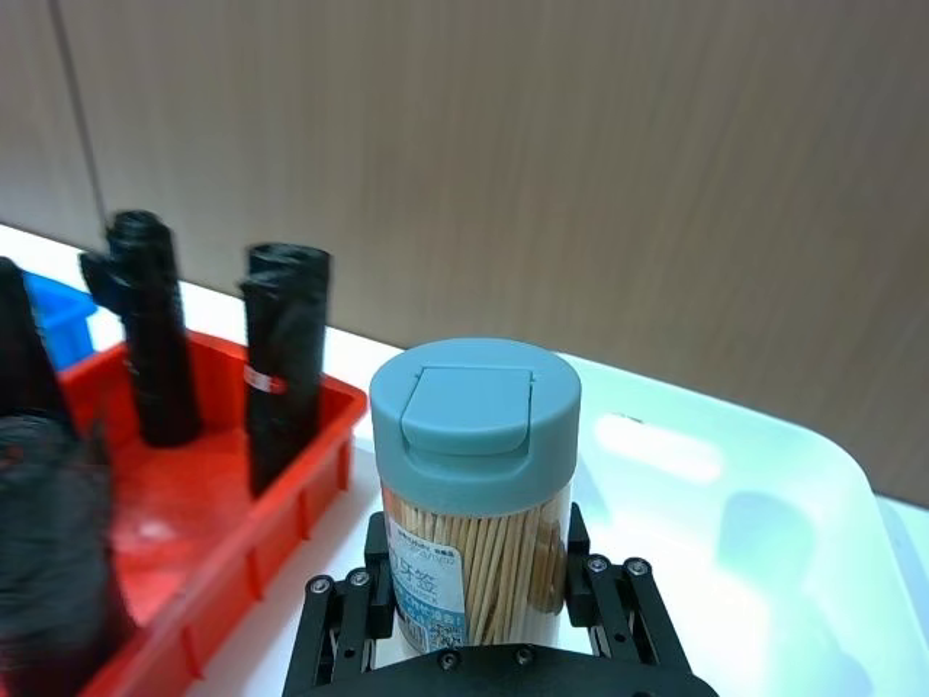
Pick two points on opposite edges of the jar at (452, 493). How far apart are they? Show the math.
Actual size ≈ 3.8 cm
Opposite edges: (384, 498), (569, 487)
Size in pixels = sqrt((569 - 384)^2 + (498 - 487)^2) = 185 px
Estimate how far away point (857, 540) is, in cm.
27.6
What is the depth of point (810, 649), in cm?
28.5
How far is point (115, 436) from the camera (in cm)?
38.7
